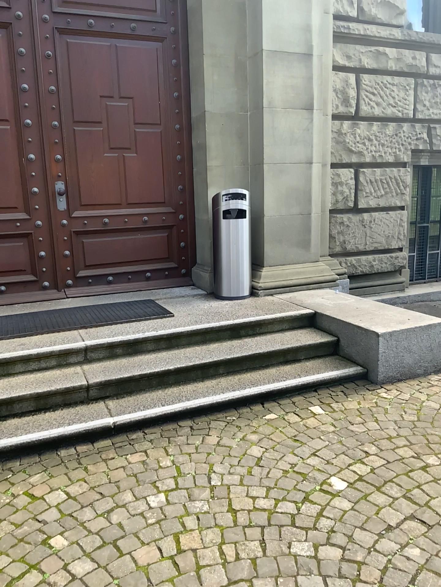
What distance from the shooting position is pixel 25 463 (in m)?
2.67

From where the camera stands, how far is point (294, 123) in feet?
15.9

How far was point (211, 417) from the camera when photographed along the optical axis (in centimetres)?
313

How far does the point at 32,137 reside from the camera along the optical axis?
4.53 meters

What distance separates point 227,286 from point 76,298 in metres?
1.41

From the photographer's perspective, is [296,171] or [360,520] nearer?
[360,520]

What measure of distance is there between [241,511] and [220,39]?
13.9 ft

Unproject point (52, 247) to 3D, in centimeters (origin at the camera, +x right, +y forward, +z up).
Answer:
(-162, 475, 38)

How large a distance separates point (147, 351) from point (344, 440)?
156 cm

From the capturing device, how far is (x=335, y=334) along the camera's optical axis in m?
4.10

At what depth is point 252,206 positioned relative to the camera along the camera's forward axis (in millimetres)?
4918

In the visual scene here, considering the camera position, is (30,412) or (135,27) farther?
(135,27)

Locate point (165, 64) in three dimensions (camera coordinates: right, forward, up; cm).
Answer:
(-54, 493, 224)

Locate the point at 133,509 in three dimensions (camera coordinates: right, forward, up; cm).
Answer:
(-40, 227, -103)

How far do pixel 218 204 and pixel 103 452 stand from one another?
2678 millimetres

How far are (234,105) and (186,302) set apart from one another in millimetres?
2021

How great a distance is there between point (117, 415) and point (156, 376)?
55 cm

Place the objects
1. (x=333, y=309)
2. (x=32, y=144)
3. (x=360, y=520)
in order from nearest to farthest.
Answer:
(x=360, y=520)
(x=333, y=309)
(x=32, y=144)

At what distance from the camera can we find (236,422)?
10.0 feet

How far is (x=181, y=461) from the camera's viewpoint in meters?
2.65

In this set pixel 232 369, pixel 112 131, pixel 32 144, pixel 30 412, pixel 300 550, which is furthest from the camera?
pixel 112 131

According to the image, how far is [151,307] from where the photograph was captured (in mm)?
4270

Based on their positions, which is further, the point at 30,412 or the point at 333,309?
the point at 333,309
